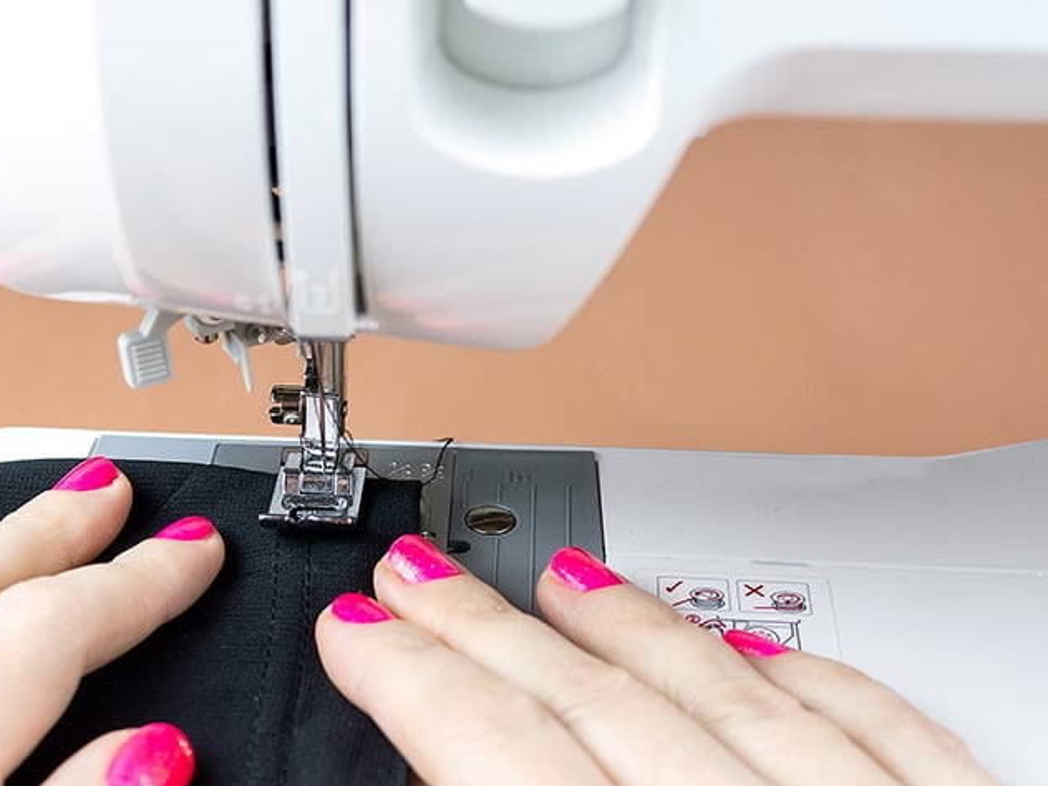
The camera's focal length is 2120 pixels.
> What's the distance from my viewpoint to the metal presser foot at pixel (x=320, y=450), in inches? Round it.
approximately 15in
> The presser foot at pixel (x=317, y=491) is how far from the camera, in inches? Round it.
approximately 15in
